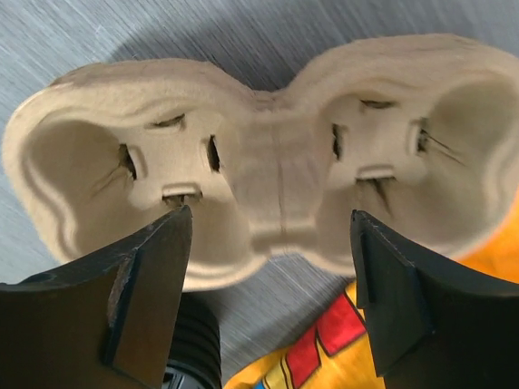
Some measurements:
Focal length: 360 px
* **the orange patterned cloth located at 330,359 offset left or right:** right 0.04m
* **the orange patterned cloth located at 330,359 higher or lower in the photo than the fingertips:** lower
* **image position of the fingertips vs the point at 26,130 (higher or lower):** lower
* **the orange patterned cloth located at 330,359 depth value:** 0.24m
